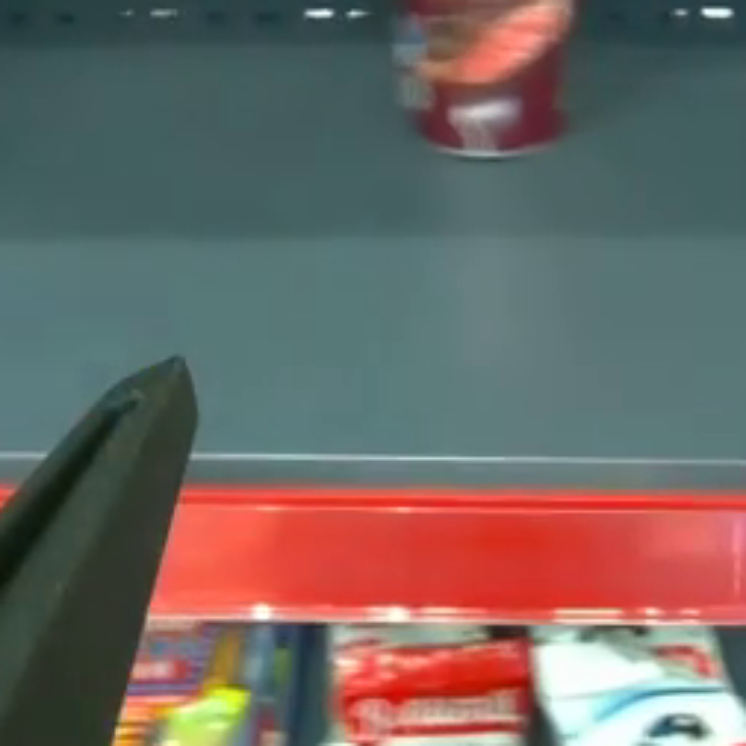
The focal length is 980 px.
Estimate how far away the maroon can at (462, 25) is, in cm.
31.5
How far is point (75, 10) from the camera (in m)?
0.397
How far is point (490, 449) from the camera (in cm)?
24.1
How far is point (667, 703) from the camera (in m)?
0.490
